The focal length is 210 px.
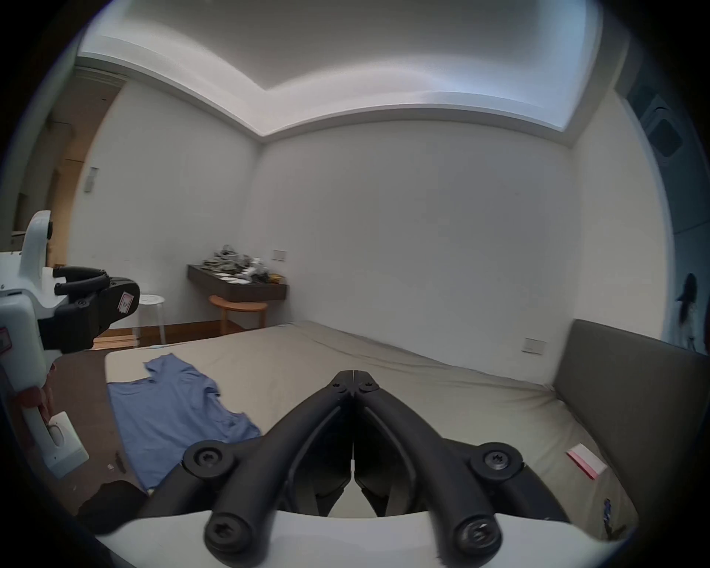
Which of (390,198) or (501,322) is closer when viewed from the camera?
(501,322)

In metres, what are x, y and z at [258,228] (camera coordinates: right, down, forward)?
(-1.047, -0.602, 2.067)

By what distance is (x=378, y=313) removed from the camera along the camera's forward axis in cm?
150.0

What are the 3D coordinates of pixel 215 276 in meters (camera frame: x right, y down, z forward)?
(-1.131, -0.068, 1.458)

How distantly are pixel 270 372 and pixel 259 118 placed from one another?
2.711m

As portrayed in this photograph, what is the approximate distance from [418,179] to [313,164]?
1033 millimetres

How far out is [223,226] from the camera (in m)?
2.004

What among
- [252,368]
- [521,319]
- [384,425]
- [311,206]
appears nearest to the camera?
[384,425]

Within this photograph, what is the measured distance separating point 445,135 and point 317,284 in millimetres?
1622

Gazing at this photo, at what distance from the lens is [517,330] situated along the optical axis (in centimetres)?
108.8

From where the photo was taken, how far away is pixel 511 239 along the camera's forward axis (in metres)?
1.117

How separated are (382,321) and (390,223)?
71.4 cm

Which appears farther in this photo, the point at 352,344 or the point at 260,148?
the point at 260,148

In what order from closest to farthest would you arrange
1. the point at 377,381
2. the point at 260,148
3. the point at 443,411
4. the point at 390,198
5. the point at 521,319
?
the point at 443,411, the point at 377,381, the point at 521,319, the point at 390,198, the point at 260,148

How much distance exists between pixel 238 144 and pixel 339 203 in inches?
61.75

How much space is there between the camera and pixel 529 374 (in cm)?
101.6

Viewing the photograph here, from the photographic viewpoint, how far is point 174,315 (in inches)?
64.55

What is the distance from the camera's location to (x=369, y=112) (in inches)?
55.84

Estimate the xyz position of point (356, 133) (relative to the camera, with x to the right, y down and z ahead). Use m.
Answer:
(0.011, -1.392, 1.611)

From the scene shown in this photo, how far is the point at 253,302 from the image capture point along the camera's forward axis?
4.898 ft

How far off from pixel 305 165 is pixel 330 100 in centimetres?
76.4

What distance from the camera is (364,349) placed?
131.9cm

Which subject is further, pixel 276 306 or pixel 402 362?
pixel 276 306
